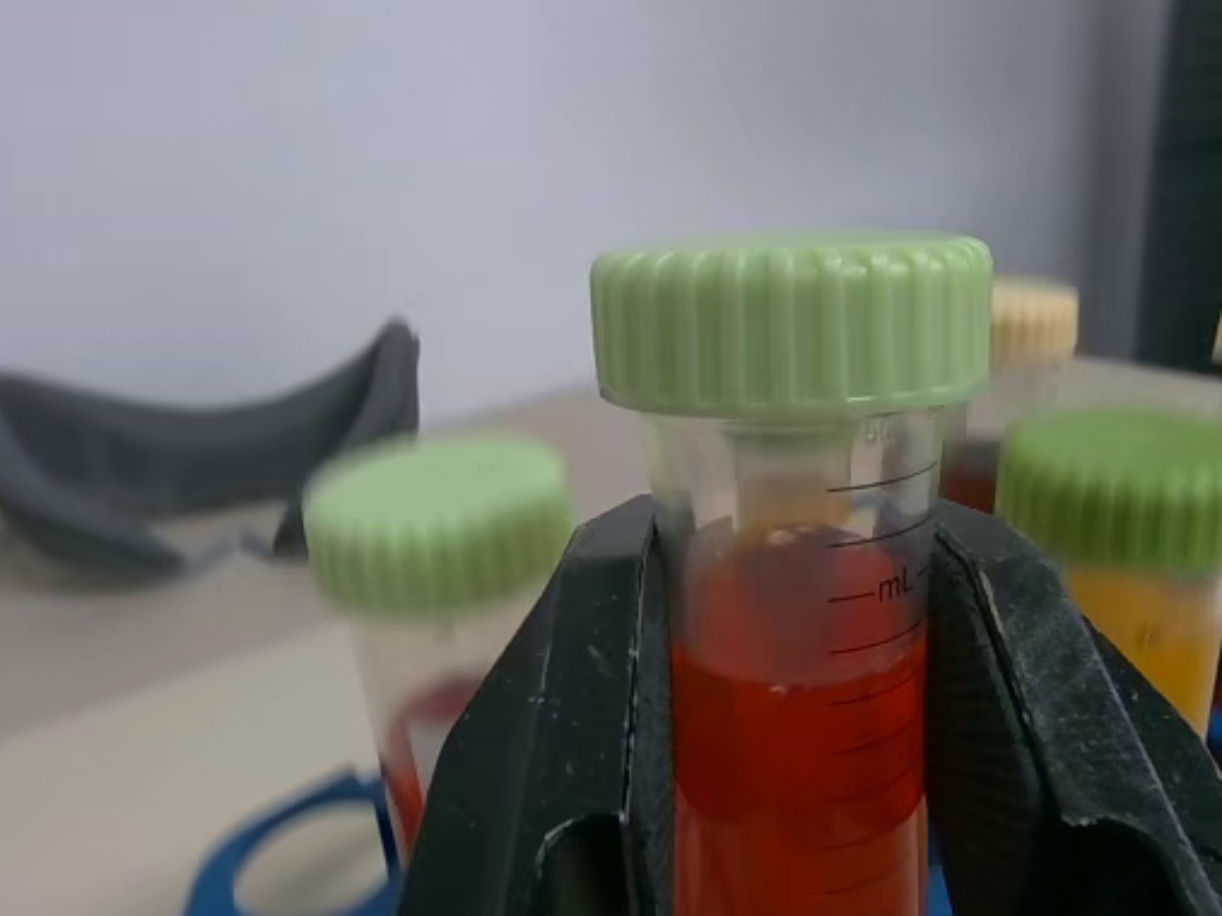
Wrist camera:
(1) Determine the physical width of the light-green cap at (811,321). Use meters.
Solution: Something like 0.013 m.
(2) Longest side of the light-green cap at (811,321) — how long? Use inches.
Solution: It's about 1.2 in long.
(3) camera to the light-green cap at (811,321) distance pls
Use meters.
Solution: 0.066 m, roughly.
